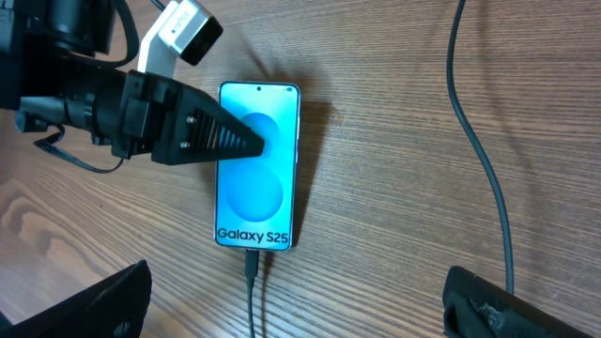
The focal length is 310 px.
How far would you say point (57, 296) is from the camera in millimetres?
464

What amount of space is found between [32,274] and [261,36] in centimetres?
55.4

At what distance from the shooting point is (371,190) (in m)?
0.245

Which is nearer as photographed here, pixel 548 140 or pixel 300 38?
pixel 548 140

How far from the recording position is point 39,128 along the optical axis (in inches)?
10.14

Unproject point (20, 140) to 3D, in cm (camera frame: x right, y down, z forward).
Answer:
(-56.2, -5.7, 61.1)

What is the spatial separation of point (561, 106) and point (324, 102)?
0.168 meters

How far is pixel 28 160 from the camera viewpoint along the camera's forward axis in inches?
22.75

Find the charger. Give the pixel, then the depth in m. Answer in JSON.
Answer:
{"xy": [252, 265], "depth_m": 0.280}

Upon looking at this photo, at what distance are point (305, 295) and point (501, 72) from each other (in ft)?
0.747

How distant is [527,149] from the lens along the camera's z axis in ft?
0.646

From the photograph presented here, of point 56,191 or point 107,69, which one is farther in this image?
point 56,191

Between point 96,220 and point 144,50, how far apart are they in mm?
314

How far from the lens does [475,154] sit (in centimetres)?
21.1

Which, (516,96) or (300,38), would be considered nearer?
(516,96)

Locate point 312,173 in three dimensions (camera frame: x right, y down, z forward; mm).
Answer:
(13, 4, 273)

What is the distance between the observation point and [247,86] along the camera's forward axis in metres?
0.255

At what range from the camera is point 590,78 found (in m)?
0.186

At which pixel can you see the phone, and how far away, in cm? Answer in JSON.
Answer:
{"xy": [254, 202], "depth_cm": 26.3}
